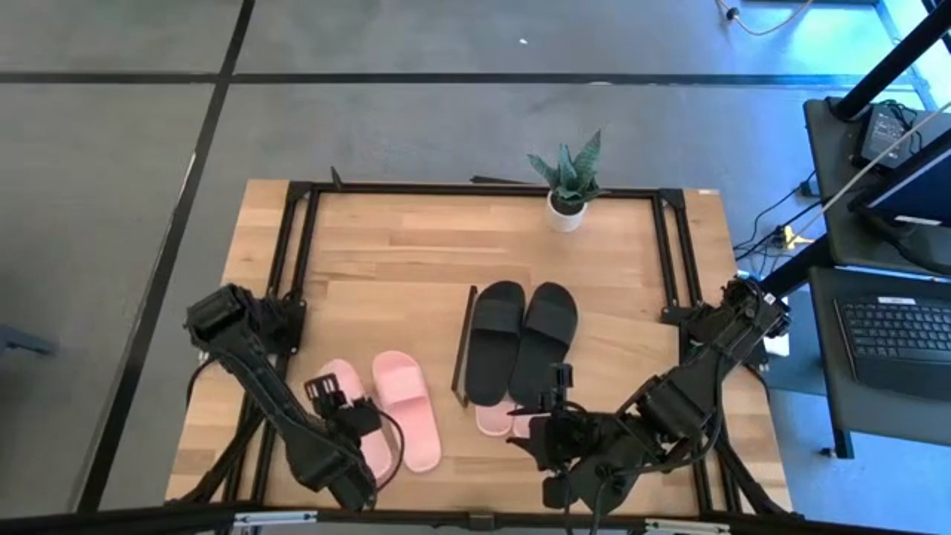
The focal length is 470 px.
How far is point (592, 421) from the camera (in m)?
0.594
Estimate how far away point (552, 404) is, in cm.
63.4
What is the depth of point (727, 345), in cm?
57.1
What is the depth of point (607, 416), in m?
0.595
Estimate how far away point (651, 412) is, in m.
0.534
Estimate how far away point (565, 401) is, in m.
0.649
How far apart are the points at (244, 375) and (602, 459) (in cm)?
46.2
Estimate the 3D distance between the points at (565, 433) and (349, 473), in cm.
35.0
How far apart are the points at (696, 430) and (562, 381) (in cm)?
17.7
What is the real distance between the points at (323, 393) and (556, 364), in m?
0.427
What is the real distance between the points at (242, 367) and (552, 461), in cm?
41.5
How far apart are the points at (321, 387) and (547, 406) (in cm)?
41.0
